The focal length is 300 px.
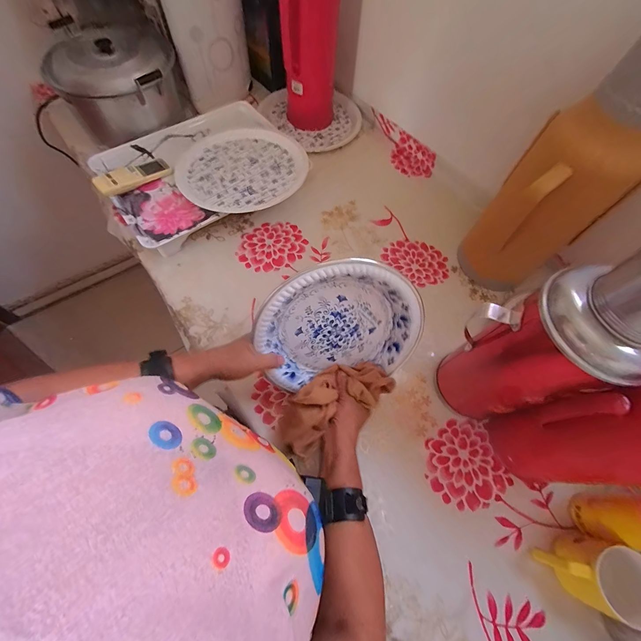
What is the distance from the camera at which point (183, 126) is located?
2.527 ft

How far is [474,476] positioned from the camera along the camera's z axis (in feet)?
1.67

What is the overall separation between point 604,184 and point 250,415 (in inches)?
25.63

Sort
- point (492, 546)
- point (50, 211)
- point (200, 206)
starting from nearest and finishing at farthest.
1. point (492, 546)
2. point (200, 206)
3. point (50, 211)

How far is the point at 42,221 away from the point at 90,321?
512 mm

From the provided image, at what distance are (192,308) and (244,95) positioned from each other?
0.69m

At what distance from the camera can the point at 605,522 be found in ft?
1.41

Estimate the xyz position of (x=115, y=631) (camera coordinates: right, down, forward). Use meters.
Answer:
(-0.098, 0.149, 0.145)

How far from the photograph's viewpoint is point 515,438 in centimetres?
49.1

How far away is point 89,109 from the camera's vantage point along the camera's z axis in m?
0.66

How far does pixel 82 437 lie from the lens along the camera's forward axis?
0.21 meters

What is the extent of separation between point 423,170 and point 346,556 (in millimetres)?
866

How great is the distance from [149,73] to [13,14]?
1.587ft

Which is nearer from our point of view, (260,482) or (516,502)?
(260,482)

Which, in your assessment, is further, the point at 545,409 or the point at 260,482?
the point at 545,409

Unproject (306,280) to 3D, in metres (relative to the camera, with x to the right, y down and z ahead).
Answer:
(-0.018, -0.049, 0.372)

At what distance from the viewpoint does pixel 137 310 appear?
1682 mm

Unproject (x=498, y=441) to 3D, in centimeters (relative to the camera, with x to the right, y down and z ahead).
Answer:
(31.3, 21.3, 53.3)

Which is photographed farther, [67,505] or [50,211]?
[50,211]

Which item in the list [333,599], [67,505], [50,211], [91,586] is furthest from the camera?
[50,211]

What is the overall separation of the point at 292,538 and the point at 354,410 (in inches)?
9.78

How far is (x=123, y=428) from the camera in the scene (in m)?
0.23

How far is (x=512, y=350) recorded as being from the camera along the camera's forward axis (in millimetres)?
385
